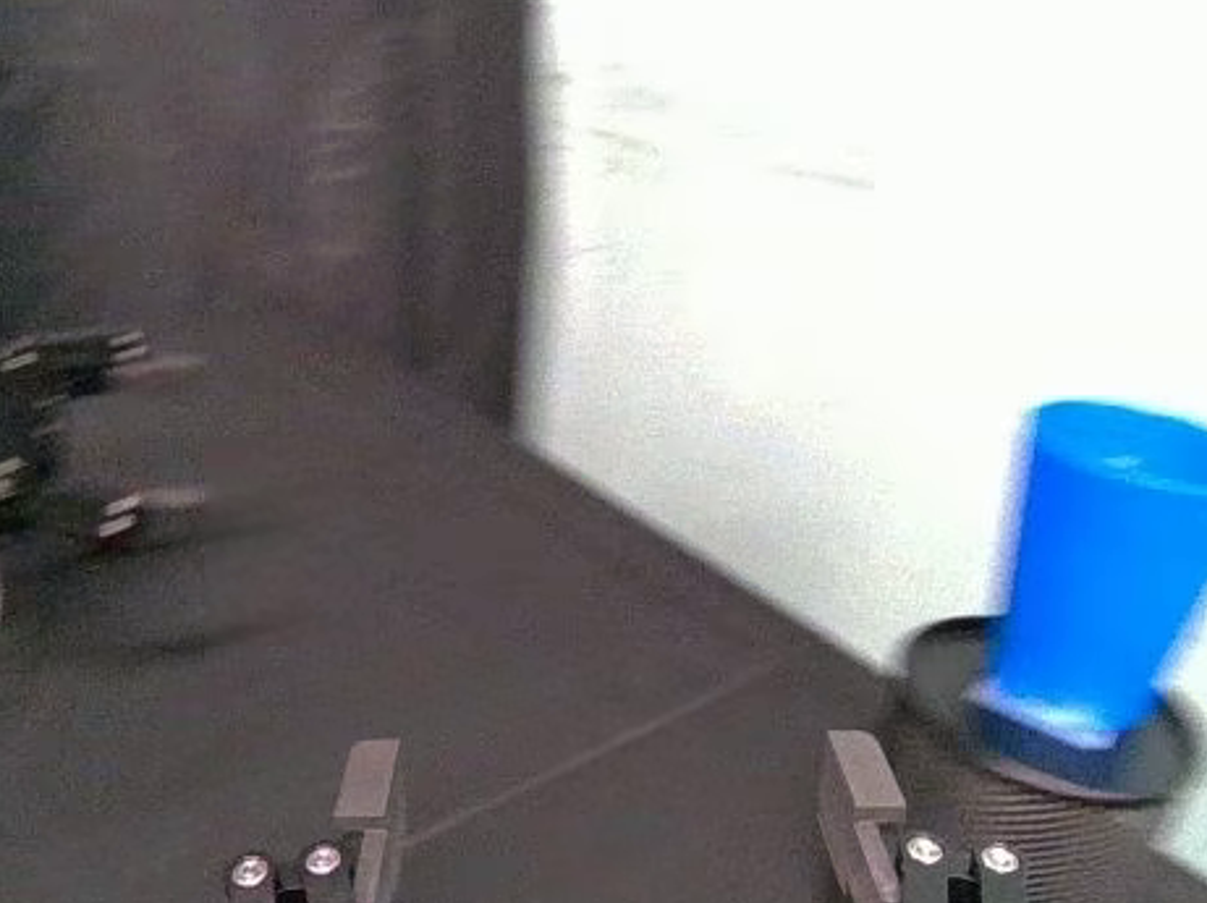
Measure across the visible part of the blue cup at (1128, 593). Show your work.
True size ≈ 9.8 cm
Endpoints: (1100, 743), (1163, 414)
Size in pixels = √((1163 - 1100)² + (743 - 414)²) = 335 px
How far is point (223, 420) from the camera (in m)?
0.673
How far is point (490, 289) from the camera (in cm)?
98.5
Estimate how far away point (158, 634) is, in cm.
45.5
